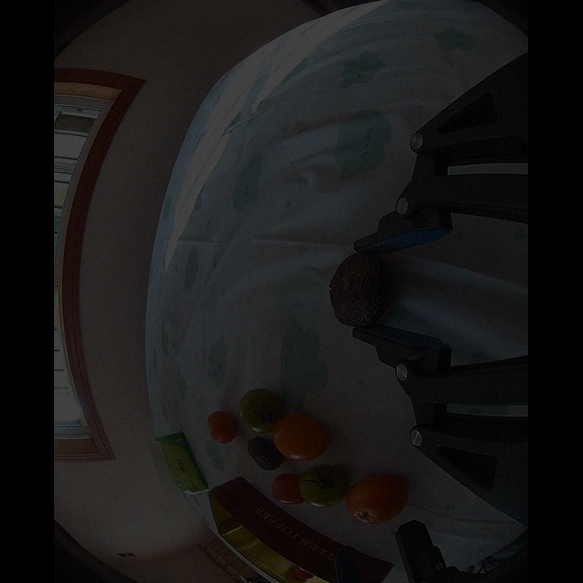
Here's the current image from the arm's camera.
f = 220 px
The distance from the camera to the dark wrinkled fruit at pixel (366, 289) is 0.103m.
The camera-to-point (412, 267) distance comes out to 0.112m.
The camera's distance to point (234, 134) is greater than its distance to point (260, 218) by 0.057m.
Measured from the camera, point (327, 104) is 0.152m away.
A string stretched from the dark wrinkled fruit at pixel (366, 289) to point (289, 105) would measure 0.222m.
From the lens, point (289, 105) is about 0.183m away.
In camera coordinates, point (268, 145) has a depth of 0.196m.
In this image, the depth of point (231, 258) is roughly 0.219m.
